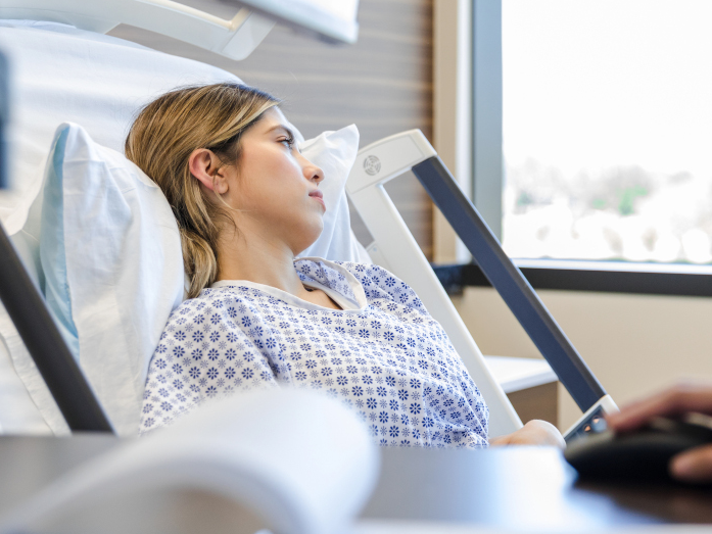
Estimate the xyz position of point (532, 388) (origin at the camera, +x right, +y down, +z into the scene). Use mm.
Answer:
(365, 251, 1762)

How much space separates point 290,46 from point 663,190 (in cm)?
96

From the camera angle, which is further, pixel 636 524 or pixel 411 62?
pixel 411 62

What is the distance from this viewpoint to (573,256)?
86.7 inches

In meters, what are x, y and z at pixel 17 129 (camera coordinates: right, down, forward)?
(-0.47, -0.19, 1.24)

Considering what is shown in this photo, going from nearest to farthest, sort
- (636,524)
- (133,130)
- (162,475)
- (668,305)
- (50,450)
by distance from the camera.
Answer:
(162,475), (636,524), (50,450), (133,130), (668,305)

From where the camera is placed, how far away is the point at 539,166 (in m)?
2.27

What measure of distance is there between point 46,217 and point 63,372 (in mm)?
480

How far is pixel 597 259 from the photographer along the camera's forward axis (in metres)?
2.15

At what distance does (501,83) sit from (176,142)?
4.08ft

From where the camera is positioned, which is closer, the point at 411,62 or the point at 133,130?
the point at 133,130

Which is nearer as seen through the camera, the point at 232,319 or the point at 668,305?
the point at 232,319

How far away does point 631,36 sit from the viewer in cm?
205

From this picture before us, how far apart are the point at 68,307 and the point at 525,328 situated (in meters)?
0.68

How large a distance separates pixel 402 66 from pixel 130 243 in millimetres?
1359

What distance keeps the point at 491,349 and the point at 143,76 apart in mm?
1141

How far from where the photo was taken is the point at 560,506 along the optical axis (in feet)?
1.40

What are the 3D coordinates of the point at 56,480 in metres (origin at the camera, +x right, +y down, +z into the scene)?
(-0.16, 0.11, 0.47)

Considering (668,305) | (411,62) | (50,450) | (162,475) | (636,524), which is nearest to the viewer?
(162,475)

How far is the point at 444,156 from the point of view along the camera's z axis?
235cm

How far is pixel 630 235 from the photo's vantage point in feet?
6.88

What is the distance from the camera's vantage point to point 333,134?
1.64m

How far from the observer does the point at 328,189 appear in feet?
5.07
